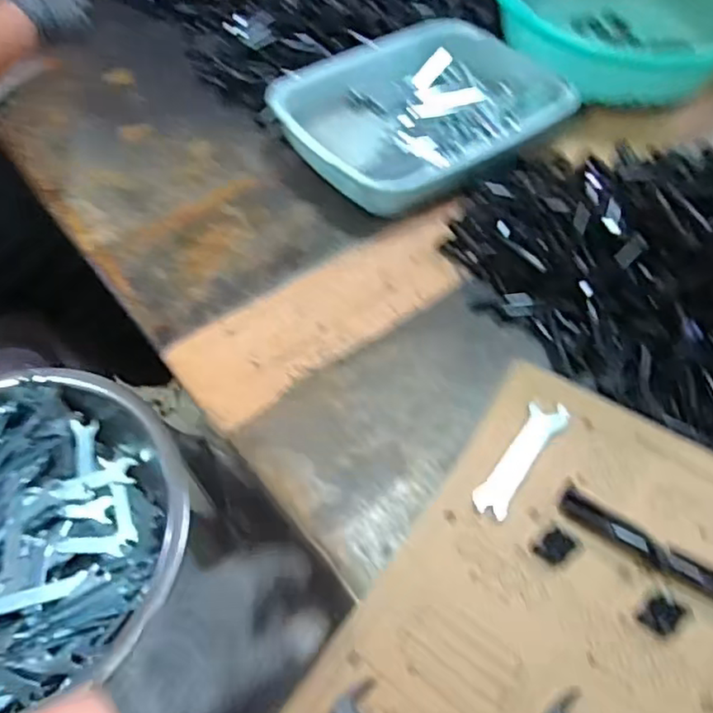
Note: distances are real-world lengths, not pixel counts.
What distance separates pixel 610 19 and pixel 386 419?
737 millimetres

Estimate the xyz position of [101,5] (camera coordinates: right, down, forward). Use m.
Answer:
(-0.422, -0.579, 0.973)

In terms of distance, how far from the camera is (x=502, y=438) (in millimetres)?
494

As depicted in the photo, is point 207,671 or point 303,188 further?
point 303,188

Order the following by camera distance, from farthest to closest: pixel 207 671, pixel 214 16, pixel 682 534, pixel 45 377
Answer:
1. pixel 214 16
2. pixel 45 377
3. pixel 682 534
4. pixel 207 671

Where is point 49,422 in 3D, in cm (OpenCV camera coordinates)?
(-33.5, 7.2, 66.2)

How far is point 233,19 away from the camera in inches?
37.20

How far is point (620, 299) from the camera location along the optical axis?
1.833ft

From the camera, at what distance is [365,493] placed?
1.590 ft

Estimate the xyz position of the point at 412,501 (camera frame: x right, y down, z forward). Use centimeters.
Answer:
(4.0, 10.7, 47.7)

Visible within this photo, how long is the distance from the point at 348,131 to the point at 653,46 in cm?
44.6

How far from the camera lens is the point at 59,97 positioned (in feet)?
2.678

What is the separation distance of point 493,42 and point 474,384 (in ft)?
1.819

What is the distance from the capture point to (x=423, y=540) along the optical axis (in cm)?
45.1

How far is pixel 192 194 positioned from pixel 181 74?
27.7 centimetres

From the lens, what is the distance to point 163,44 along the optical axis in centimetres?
91.5

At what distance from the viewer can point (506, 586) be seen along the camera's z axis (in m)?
0.435

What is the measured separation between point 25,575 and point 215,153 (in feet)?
1.673

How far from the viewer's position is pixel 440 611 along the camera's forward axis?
1.388ft

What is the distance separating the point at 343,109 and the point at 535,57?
0.257 meters

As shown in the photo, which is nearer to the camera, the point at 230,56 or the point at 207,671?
the point at 207,671

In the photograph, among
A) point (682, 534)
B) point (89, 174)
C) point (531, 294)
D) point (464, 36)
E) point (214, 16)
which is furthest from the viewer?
point (214, 16)

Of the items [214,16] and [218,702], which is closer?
[218,702]
